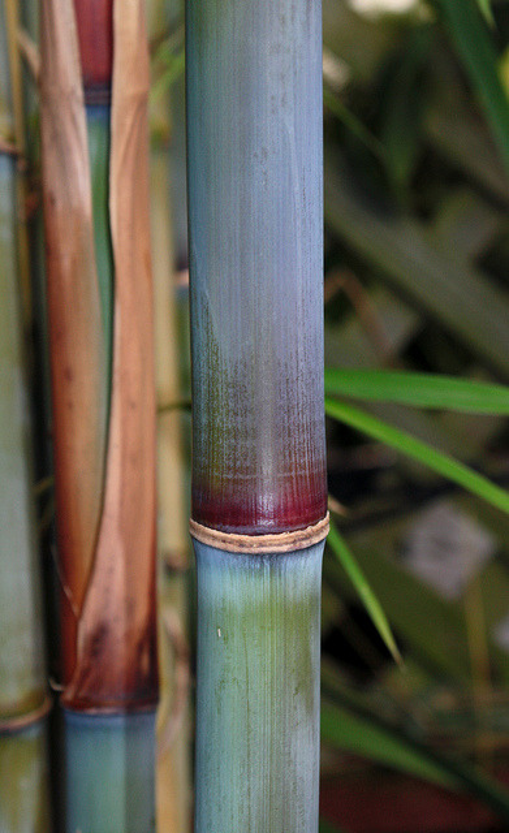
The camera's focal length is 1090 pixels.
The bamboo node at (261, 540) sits 261 millimeters from the camera.
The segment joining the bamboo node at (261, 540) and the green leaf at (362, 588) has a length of 70 millimeters.
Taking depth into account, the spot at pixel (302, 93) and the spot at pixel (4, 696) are 186 millimeters apart.
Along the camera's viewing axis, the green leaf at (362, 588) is 320 millimeters out.
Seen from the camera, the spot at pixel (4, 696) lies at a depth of 312 millimeters.
